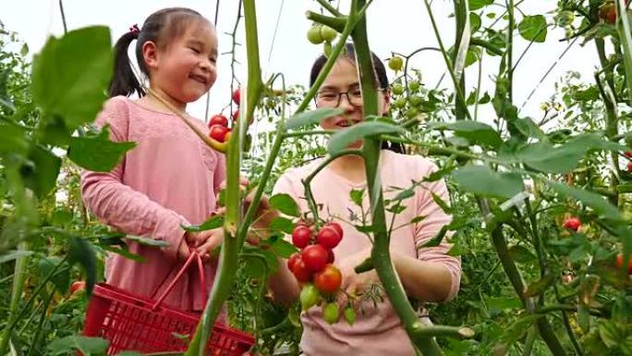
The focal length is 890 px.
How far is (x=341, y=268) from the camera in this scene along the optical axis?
1.21 meters

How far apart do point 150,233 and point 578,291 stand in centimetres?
97

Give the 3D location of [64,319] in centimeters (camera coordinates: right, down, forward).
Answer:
(-40, 22, 141)

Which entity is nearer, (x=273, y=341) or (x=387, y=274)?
(x=387, y=274)

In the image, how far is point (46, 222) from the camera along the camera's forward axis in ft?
5.99

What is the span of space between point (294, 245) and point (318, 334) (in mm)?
559

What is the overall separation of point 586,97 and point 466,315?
1.26 meters

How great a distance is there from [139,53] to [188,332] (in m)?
0.83

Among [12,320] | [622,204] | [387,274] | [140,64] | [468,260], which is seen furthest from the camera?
[468,260]

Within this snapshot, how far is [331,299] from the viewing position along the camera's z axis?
91 centimetres

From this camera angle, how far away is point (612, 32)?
106 centimetres

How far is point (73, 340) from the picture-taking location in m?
0.79

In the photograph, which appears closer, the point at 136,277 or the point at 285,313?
the point at 136,277

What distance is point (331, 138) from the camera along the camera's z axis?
523 mm

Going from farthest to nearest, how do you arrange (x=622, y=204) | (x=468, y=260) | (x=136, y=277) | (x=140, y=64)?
(x=468, y=260)
(x=140, y=64)
(x=136, y=277)
(x=622, y=204)

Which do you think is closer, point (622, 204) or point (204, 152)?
point (622, 204)

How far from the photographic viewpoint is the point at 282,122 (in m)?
0.64

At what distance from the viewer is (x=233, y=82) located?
923 mm

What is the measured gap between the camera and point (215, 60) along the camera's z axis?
182 cm

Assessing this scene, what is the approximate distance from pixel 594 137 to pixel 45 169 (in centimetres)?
34

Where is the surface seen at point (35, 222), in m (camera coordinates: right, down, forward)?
(-0.10, 0.02, 0.32)

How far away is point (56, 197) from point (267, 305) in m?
1.51

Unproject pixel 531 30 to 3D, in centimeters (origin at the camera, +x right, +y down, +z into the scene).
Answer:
(27, -18, 111)
